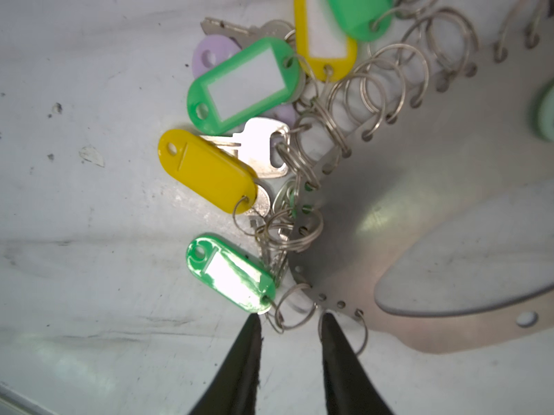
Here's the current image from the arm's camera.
Operator: I want to know how far the point at (173,201) is from the camera. A rough figure will do.
Robot: 12 cm
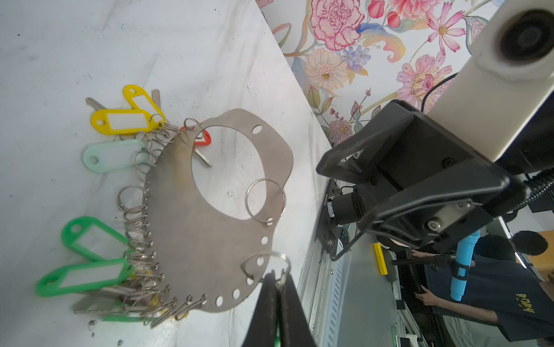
Operator: I want to know how far the point at (185,330) is from the camera. A rough figure will do.
Robot: 18 cm
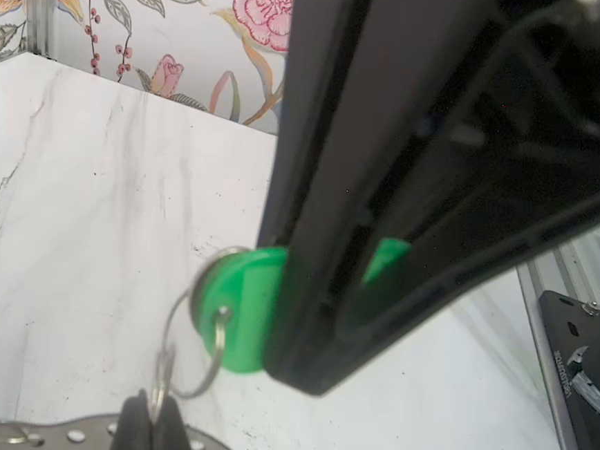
Operator: I want to know how far the green tag seen at (240,305) is from the camera. A rough figure will do.
Robot: 8 cm
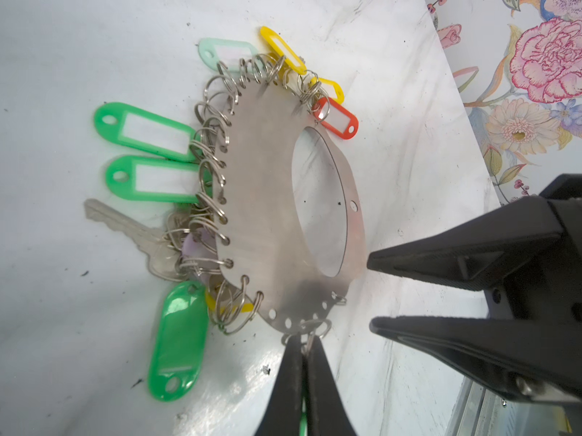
Operator: I want to know how far the pale green tag seen at (227,53) is from the camera. A rough figure will do.
Robot: 18 cm
